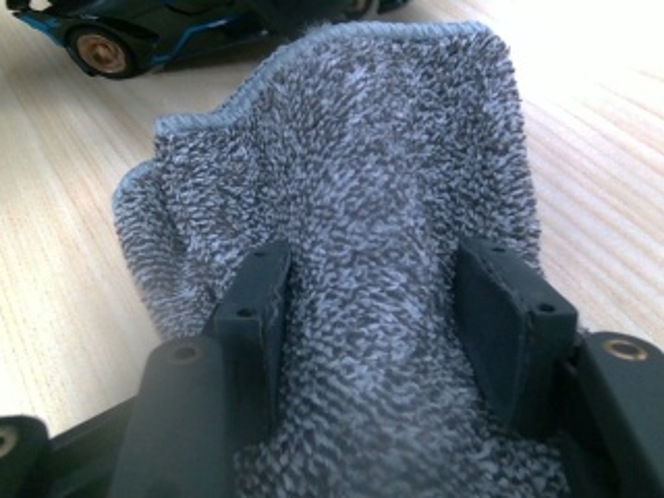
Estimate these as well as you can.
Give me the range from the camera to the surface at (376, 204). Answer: 9.4 cm.
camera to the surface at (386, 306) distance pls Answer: 8.5 cm.
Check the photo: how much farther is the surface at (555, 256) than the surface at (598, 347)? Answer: 5.5 cm.
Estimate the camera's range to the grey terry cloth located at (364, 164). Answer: 9.6 cm.
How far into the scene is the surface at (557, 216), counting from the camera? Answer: 12.8 cm.
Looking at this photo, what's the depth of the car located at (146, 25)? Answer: 15.6 cm.
